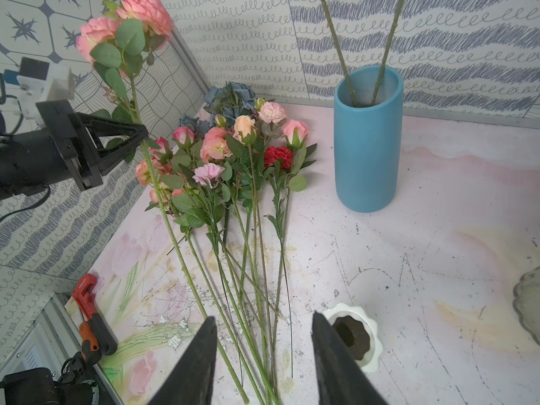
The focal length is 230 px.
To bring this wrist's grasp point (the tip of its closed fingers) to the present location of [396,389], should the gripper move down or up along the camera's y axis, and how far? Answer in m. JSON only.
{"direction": "down", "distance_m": 0.177}

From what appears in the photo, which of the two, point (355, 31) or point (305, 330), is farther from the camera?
point (355, 31)

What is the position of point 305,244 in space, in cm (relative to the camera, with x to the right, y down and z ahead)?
(6.5, 7.3, 42.7)

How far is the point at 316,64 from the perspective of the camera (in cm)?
51.7

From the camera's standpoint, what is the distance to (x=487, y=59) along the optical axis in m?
0.368

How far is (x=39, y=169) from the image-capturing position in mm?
227

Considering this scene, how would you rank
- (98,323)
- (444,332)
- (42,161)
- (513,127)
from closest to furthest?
(42,161) < (444,332) < (513,127) < (98,323)

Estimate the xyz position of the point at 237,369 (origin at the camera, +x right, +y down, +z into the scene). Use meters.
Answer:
(-0.053, 0.254, 0.373)

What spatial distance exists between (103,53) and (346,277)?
0.456 m

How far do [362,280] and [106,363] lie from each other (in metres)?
0.525

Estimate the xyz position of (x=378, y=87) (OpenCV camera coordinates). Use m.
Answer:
(0.130, -0.129, 0.274)

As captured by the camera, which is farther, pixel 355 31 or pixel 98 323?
pixel 98 323

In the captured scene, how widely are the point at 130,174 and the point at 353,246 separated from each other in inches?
25.22

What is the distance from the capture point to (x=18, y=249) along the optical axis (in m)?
0.502

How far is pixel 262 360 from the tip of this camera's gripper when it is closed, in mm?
329

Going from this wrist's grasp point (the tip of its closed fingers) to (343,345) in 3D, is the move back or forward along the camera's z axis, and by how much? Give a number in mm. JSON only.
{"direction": "back", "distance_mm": 18}

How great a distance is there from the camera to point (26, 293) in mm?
541

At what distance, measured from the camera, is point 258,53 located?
570 millimetres

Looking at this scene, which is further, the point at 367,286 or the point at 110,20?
the point at 367,286

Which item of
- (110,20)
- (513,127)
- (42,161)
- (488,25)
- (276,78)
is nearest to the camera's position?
(42,161)

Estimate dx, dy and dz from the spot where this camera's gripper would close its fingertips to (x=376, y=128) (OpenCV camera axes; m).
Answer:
(0.122, -0.126, 0.161)

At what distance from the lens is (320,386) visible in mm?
86

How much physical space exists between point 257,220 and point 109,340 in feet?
1.262

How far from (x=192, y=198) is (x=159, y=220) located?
5.78 inches

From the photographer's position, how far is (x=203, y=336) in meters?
0.080

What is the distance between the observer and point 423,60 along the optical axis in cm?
41.1

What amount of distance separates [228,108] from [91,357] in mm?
582
